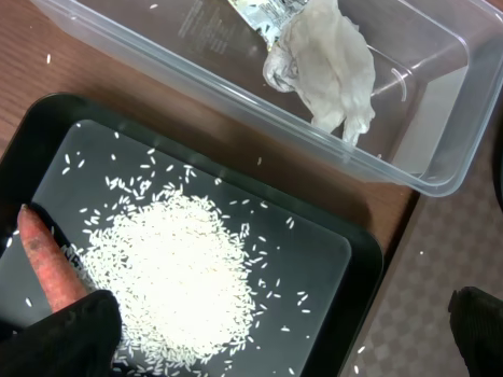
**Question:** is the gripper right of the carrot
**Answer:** yes

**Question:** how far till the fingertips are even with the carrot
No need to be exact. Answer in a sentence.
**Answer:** The gripper's remaining advance to be level with the carrot is 115 mm.

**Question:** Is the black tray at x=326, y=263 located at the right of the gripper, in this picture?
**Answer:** yes

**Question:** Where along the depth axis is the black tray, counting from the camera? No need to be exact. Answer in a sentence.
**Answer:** The z-distance from the camera to the black tray is 297 mm.

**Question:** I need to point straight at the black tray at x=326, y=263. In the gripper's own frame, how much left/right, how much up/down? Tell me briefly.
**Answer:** Move 38 mm right and 119 mm down.

